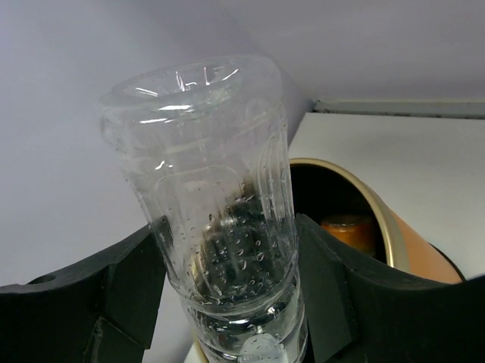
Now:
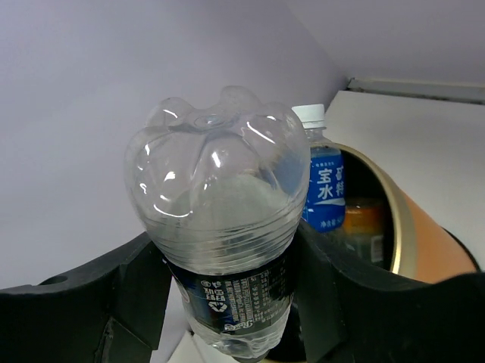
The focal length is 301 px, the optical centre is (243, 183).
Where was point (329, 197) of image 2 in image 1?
moved
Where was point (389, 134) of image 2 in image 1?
[358, 151]
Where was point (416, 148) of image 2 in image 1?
[386, 162]
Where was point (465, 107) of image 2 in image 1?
[426, 121]
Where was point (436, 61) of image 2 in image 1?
[395, 80]
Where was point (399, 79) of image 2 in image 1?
[362, 98]
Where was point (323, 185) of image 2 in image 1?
moved
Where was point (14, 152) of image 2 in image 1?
out of view
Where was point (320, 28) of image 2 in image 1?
[283, 54]
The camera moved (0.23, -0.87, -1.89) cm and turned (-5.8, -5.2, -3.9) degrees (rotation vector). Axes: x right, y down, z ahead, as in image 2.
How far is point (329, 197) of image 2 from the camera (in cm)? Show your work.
Same point in image 1: it moved, so can't triangulate
Estimated depth ≈ 27.0 cm
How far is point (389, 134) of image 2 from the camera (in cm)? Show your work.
Same point in image 1: (358, 151)
Lens distortion: small
Corrected for the turn = (358, 151) rotated by (5.8, 5.2, 3.9) degrees = (396, 127)
Parallax in x = 396 − 389 = 7 px, too small to triangulate
Estimated depth ≈ 55.9 cm
